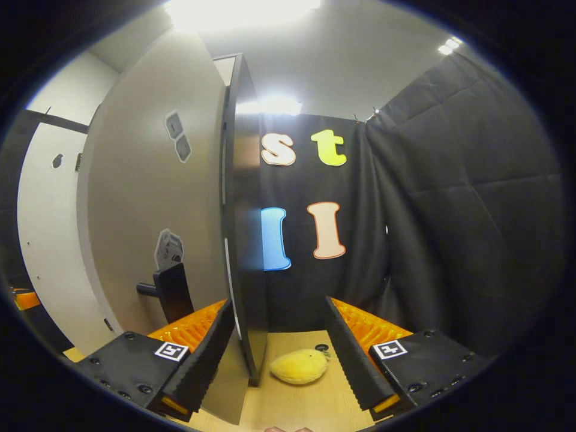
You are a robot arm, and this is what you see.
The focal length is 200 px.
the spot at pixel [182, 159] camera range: 17.3 cm
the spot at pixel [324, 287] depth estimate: 87.3 cm
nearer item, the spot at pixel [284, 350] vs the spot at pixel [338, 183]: the spot at pixel [284, 350]
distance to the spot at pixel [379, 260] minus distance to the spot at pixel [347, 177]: -14.4 cm
